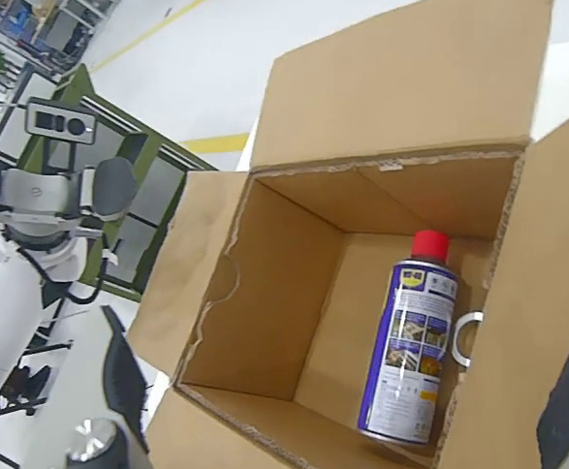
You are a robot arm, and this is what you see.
Query: Okay, point (490, 222) versus point (431, 94): which one's closer to the camera?
Result: point (431, 94)
Query: Point (186, 411) — depth (m)?
Result: 0.425
Query: Estimate the distance from the camera to point (277, 138). In m, please.
Result: 0.469
Query: Which is closest to the camera between point (449, 9) and point (342, 6)?
Result: point (449, 9)
Query: In three-dimensional space, how far apart are point (431, 94) and point (186, 411) (m)?
Result: 0.337
